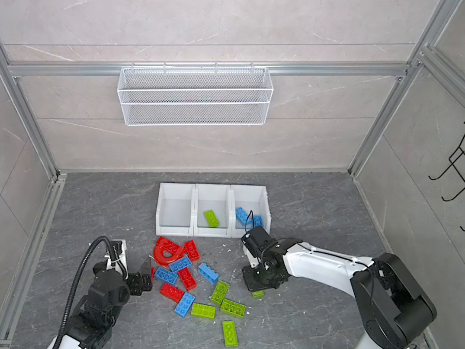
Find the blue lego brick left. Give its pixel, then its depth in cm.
(166, 276), 93.3 cm
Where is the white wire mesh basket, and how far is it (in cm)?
(241, 100), 89.7 cm
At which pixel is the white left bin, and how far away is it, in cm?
(174, 215), 108.8 cm
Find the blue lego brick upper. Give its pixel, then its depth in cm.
(183, 263), 95.8 cm
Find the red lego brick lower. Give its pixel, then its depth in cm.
(172, 292), 90.1 cm
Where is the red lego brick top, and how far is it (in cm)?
(190, 247), 99.9 cm
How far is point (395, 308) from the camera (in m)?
0.48
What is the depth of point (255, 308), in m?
0.89
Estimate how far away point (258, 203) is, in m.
1.12
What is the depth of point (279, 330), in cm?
85.5
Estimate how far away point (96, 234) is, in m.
1.05
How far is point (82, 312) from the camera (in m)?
0.65
